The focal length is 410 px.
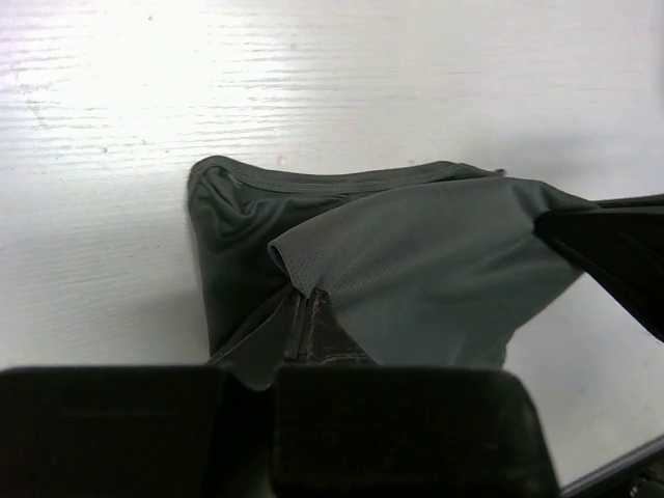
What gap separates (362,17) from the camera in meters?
0.240

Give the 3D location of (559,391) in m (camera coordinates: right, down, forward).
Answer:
(0.223, 0.131, 0.382)

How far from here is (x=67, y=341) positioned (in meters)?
0.211

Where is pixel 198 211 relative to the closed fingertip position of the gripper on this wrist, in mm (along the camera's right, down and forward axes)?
(-62, -39, 71)

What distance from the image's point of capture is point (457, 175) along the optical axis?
28.2cm

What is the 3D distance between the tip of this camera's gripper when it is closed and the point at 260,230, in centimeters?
9.3

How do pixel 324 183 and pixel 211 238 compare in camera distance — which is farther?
pixel 324 183

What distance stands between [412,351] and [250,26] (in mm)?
198

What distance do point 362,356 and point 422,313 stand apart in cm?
14.1

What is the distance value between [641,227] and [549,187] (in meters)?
0.047

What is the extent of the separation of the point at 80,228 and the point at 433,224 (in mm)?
176

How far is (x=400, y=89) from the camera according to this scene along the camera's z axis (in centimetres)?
25.8

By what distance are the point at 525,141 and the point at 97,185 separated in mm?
291

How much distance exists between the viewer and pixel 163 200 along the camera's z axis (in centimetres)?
21.7

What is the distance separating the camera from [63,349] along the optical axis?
8.33 inches

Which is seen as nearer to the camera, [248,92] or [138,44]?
[138,44]

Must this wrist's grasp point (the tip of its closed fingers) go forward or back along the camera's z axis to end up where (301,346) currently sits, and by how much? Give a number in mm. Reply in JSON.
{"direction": "back", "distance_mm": 57}

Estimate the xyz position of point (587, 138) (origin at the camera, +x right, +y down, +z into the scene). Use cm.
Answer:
(21.7, -9.4, 33.2)

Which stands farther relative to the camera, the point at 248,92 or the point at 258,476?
the point at 248,92

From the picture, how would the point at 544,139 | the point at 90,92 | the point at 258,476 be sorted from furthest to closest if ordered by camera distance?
the point at 544,139 → the point at 90,92 → the point at 258,476

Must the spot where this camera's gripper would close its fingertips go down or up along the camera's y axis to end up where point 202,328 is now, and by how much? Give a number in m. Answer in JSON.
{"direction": "down", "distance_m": 0.027}

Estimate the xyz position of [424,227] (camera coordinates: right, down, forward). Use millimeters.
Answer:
(48, -12, 196)

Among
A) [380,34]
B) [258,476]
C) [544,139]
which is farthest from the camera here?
[544,139]

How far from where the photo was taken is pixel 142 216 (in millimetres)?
214

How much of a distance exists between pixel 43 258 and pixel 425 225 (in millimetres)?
189

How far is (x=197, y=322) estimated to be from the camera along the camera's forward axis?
23.6 cm

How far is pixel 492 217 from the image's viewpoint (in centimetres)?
21.1
